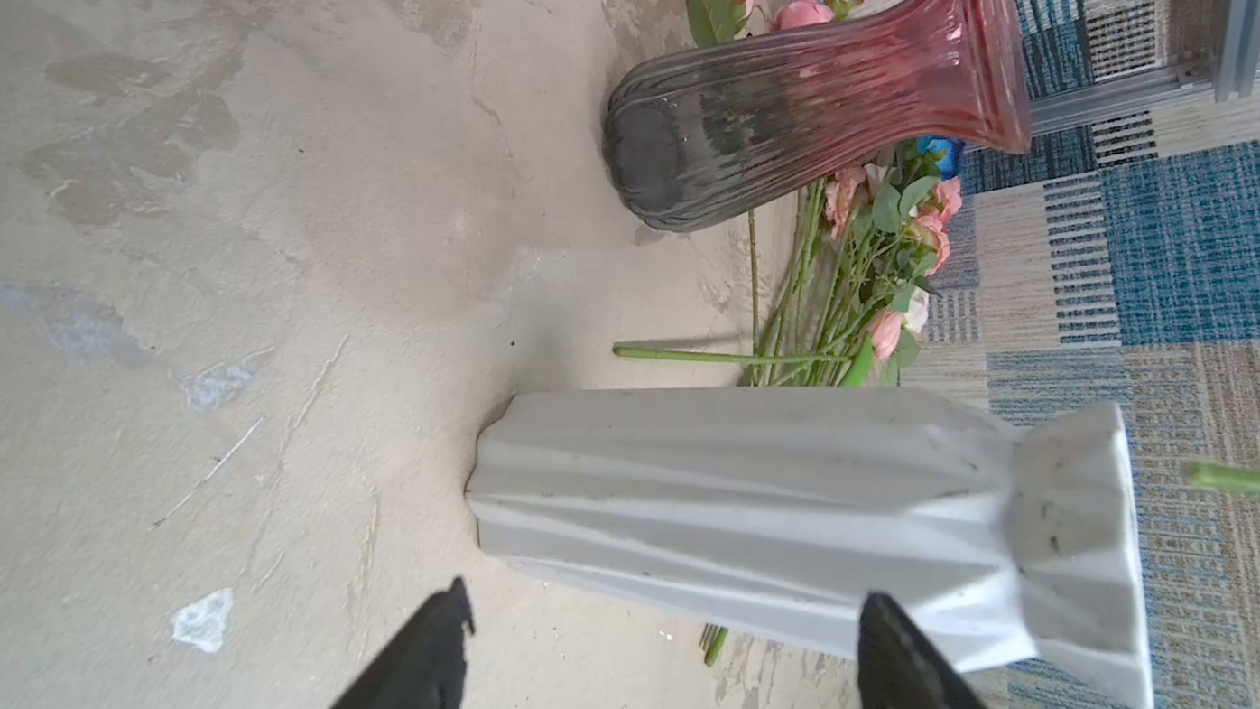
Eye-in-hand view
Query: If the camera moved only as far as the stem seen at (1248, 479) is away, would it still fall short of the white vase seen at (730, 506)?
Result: no
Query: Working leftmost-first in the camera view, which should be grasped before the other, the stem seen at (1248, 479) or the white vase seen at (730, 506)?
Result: the white vase
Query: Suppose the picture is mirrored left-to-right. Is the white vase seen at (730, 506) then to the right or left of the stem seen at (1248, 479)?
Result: right
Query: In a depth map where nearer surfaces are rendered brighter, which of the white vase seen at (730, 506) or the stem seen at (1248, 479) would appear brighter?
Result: the white vase
